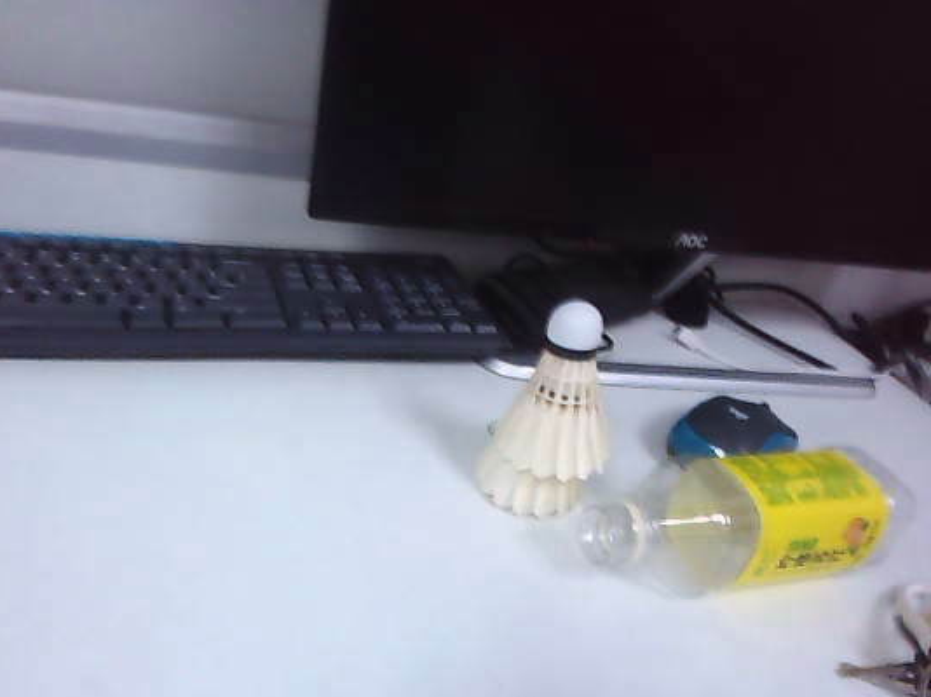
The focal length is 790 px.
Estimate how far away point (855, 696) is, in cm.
36.0
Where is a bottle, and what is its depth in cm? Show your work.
Location: (734, 521)
Edge pixels: (735, 457), (755, 582)
Size in the image = √((755 − 735)² + (582 − 457)²) = 127 px
Actual size ≈ 6.2 cm
Distance from the camera = focal length × actual size / size in the image = 790 × 6.2 / 127 = 38.6 cm
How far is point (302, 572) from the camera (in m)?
0.361
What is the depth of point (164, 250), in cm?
54.9
